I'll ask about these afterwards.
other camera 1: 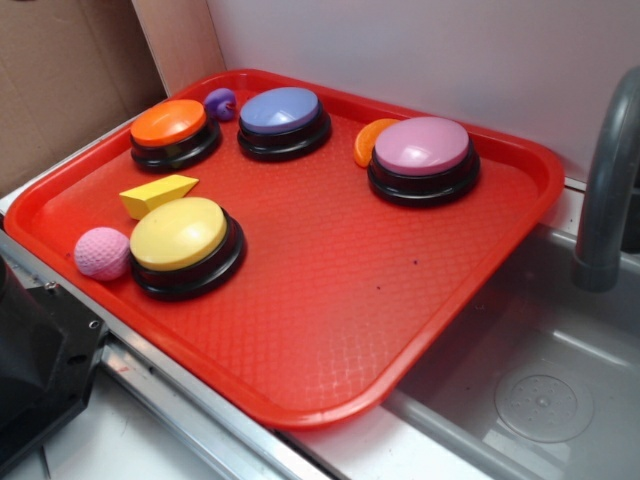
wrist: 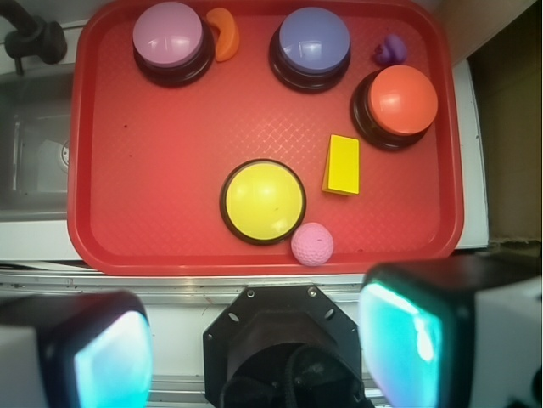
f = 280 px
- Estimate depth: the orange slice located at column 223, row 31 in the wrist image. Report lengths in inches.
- around 11.3 inches
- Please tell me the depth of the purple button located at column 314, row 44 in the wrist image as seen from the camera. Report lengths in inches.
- around 10.3 inches
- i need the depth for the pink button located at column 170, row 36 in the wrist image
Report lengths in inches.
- around 10.4 inches
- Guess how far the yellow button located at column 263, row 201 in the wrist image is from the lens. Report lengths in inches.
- around 10.1 inches
